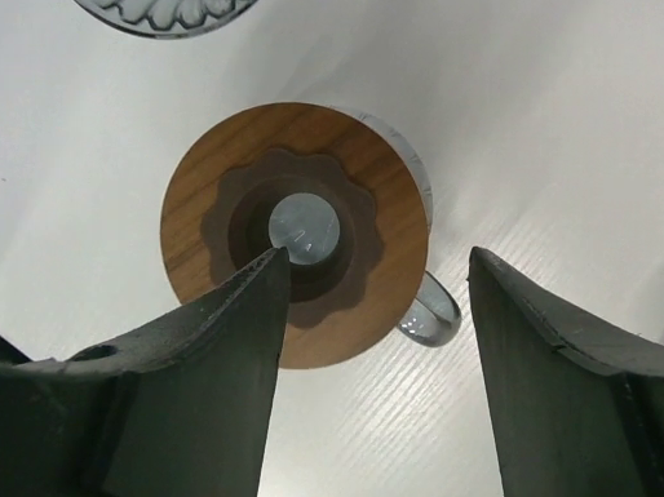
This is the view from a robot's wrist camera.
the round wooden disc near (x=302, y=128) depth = 184 millimetres
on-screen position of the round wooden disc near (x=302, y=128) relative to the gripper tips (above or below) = Above
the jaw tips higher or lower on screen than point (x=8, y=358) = Higher
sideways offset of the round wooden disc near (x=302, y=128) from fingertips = Left by 26 millimetres
